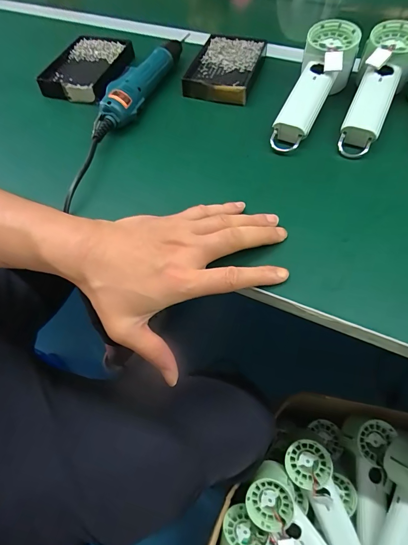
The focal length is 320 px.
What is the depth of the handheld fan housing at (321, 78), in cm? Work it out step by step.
Edges: (341, 19), (289, 152)
Physical span ~ 17.6 cm
Span in pixels = sqrt((341 - 289)**2 + (152 - 19)**2) = 143 px
Depth = focal length * physical span / span in pixels = 320 * 17.6 / 143 = 39.4 cm
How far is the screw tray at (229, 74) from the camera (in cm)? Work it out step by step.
Edges: (189, 65), (256, 77)
Physical span ~ 9.7 cm
Span in pixels = sqrt((256 - 189)**2 + (77 - 65)**2) = 68 px
Depth = focal length * physical span / span in pixels = 320 * 9.7 / 68 = 45.6 cm
